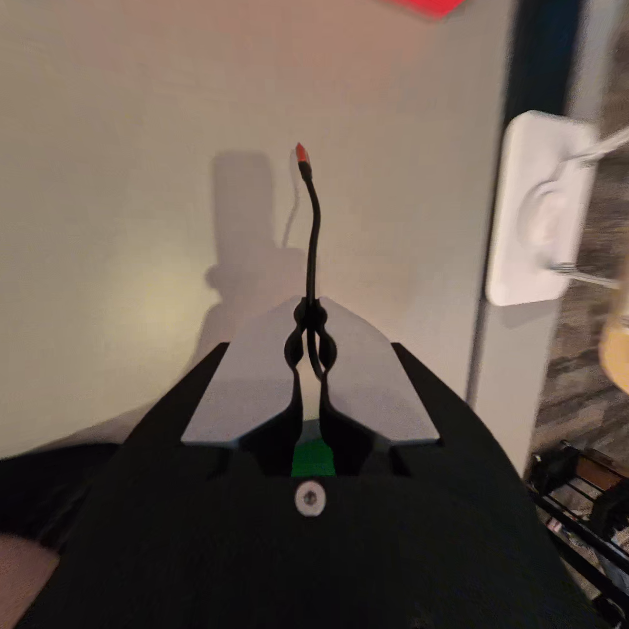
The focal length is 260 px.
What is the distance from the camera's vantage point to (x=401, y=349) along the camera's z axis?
0.308 feet

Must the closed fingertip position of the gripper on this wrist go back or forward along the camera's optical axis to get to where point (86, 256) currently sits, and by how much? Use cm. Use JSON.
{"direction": "forward", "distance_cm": 4.5}

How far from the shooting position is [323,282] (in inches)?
10.26

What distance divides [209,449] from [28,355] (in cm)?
22.3

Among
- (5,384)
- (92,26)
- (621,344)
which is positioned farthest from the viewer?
(621,344)

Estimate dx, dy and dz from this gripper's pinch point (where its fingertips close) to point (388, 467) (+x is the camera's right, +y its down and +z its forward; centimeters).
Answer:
(1.8, 4.1, -8.7)

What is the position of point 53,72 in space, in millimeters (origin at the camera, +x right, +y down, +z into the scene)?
(-163, -151, 164)

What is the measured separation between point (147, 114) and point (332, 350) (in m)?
0.22

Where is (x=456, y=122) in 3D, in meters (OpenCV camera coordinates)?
(0.147, -0.200, 0.275)

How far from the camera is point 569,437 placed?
205.6cm

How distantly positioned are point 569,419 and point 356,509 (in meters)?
2.83

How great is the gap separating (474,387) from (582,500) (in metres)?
3.39

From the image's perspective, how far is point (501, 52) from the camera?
0.905ft

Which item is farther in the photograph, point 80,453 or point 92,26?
point 80,453

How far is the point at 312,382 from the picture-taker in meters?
0.28

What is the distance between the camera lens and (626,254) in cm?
22.8

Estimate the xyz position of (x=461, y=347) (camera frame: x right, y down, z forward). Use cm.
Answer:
(19.5, 4.4, 35.1)

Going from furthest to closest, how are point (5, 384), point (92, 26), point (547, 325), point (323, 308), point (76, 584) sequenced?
point (547, 325) > point (5, 384) > point (92, 26) > point (323, 308) > point (76, 584)

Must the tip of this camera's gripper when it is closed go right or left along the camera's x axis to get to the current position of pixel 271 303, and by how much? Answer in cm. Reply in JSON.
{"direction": "left", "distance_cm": 3.9}

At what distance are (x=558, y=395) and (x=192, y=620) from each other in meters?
2.58

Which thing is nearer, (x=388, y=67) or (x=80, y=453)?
(x=80, y=453)

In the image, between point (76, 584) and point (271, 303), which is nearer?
point (76, 584)

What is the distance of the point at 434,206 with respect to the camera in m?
0.29

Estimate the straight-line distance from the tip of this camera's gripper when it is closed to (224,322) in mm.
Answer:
121

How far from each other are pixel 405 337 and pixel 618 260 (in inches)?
96.85

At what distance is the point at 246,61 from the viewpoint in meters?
0.20

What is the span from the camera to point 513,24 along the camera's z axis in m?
0.27
